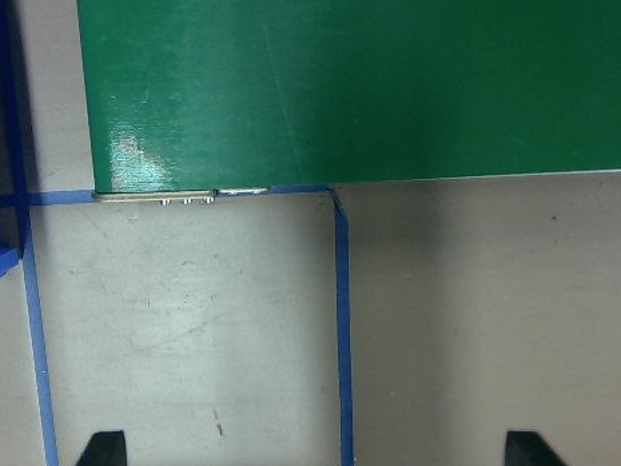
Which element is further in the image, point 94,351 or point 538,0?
point 94,351

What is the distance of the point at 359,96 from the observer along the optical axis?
0.386 meters

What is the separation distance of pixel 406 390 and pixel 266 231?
170mm

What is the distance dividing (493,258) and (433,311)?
0.061 metres

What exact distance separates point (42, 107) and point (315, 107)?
0.207 metres

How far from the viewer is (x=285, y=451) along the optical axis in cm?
50.5

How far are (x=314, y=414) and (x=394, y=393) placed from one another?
2.60 inches

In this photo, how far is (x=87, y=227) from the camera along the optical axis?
0.460 metres

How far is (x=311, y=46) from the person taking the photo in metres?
0.379

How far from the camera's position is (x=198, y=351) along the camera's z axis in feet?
1.589

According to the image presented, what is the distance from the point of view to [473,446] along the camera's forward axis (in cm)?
51.3

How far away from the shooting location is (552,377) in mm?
505

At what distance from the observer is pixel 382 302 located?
1.589 feet

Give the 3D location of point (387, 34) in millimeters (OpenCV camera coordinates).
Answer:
(47, -122, 380)

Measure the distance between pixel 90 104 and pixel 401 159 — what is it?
198 millimetres

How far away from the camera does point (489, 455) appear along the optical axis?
515 mm

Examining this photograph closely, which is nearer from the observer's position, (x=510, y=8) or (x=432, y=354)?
(x=510, y=8)

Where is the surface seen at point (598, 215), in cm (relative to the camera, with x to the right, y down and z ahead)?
(21.7, -1.3, 48.1)

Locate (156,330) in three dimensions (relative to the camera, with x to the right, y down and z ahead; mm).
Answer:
(-120, 76, 479)

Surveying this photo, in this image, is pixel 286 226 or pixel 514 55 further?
pixel 286 226

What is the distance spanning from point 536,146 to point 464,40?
3.15 inches
